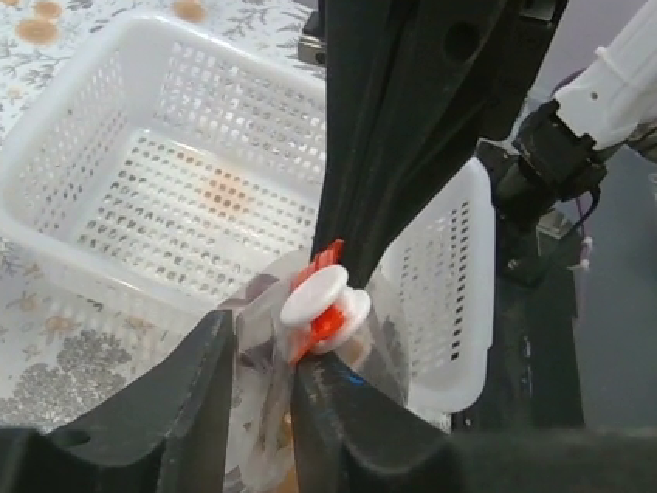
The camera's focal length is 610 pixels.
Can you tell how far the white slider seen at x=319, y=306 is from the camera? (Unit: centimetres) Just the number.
13.4
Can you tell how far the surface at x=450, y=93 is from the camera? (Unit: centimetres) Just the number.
15.3
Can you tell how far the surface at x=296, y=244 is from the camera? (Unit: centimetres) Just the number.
55.6
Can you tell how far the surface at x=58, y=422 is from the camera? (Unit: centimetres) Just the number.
38.5
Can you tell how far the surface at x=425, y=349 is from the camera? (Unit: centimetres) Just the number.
47.4
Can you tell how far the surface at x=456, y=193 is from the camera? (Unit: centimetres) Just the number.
55.2
